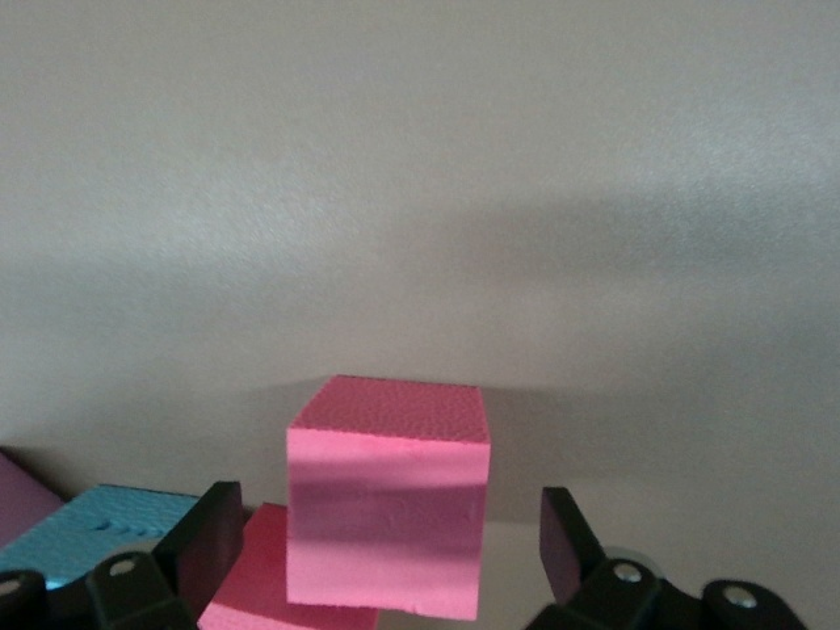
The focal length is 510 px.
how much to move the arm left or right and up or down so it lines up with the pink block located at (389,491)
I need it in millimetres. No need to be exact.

The gripper is lined up with the pink block located at (389,491) once it moves 0 mm to the left and 12 mm up.

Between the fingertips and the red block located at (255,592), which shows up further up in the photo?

In the photo, the fingertips appear further up.

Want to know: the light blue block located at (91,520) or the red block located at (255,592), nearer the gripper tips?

Comparing distances from the fingertips to the light blue block located at (91,520) and to the red block located at (255,592), the shorter one belongs to the red block.

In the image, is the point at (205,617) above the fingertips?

No.

